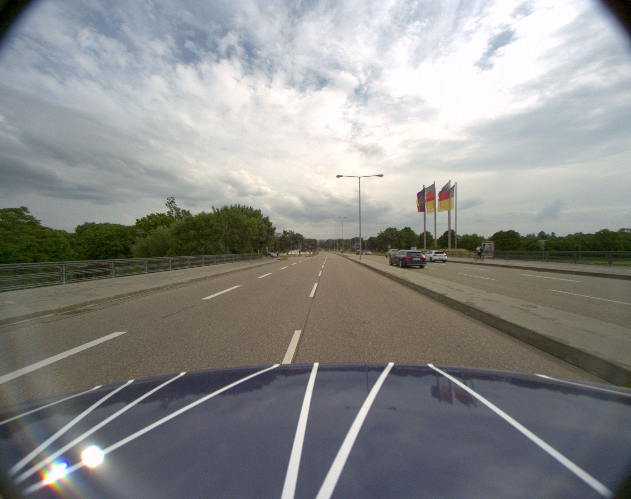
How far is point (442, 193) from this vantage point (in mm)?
59741

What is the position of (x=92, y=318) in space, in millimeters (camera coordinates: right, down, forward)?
(-6267, 1852, 6188)

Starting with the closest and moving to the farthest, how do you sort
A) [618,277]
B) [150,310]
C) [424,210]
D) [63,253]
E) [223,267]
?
[150,310], [618,277], [223,267], [63,253], [424,210]

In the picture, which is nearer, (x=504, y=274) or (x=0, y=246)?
(x=504, y=274)

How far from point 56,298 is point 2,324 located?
11.3 ft

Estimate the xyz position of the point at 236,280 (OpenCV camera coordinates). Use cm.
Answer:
(-492, 173, 1357)

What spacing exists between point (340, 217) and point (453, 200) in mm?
31876

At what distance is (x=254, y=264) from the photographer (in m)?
25.5

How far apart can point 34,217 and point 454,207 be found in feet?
298

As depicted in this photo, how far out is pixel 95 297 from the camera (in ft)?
27.1

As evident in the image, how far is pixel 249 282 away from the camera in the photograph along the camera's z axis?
484 inches

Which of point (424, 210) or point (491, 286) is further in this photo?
point (424, 210)

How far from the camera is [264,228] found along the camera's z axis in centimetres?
3505

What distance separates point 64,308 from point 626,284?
22.8m

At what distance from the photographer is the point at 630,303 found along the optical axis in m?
6.70

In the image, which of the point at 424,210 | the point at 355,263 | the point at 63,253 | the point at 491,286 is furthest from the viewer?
the point at 424,210

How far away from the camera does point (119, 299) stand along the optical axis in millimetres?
8034

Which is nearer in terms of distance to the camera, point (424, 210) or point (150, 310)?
point (150, 310)

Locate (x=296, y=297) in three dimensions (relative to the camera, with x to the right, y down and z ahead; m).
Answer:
(-0.74, 1.64, 7.99)

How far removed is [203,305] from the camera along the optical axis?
733 cm

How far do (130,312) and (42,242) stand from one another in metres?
55.5

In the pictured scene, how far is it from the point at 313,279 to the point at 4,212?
57062 mm

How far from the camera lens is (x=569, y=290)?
8.73 m
